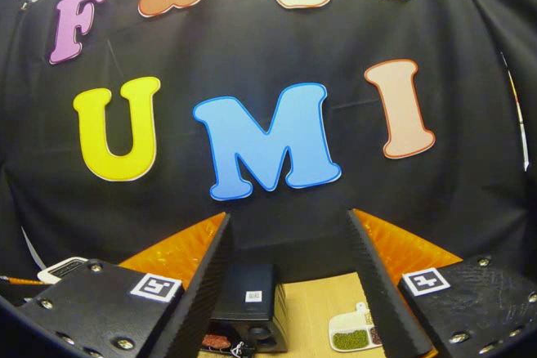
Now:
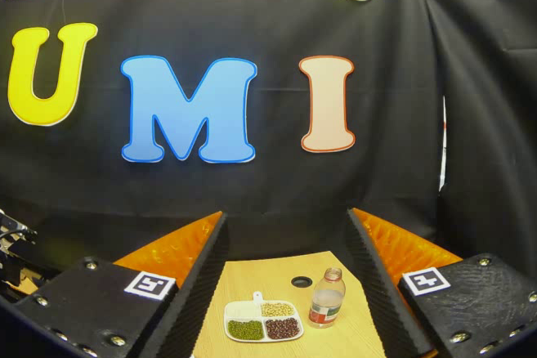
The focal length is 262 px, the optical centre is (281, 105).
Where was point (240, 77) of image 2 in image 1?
[312, 100]
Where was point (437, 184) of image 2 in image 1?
[522, 164]
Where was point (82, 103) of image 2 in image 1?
[161, 154]
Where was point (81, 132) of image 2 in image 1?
[165, 180]
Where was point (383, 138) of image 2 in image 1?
[462, 130]
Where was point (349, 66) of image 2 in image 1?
[413, 66]
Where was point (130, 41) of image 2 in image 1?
[195, 86]
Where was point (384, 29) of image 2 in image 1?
[435, 21]
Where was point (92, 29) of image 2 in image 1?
[154, 81]
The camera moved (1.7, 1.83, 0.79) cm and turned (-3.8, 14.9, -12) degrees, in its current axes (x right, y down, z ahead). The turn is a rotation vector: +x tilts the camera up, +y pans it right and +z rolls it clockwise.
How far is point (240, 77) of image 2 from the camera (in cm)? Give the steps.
Match in image 1: (312, 100)
Lens distortion: small
With the camera's turn undone = (312, 100) rotated by (3.8, -14.9, 12) degrees = (246, 82)
Shift in x = 246 - 240 = 6 px, too small to triangulate
Depth ≈ 62.3 cm
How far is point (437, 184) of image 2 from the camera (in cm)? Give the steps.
Match in image 1: (522, 164)
Lens distortion: too large to triangulate
Depth ≈ 66.4 cm
